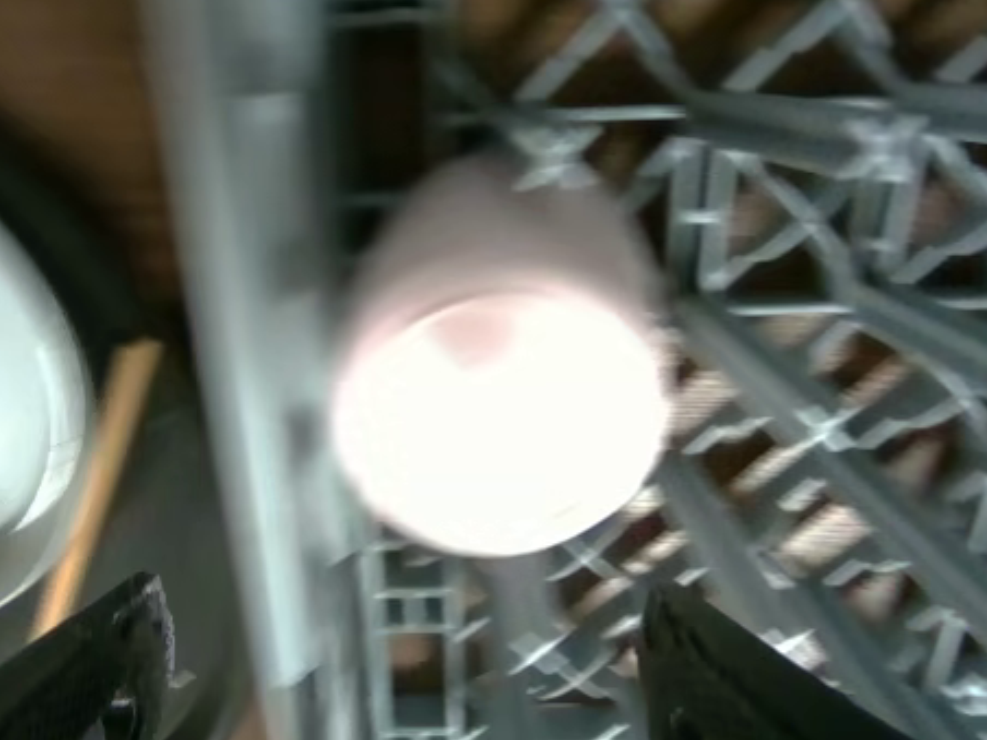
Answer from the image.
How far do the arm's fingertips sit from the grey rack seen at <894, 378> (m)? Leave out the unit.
0.199
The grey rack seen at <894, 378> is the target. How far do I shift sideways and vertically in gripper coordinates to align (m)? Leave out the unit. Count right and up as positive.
(0.153, -0.026)
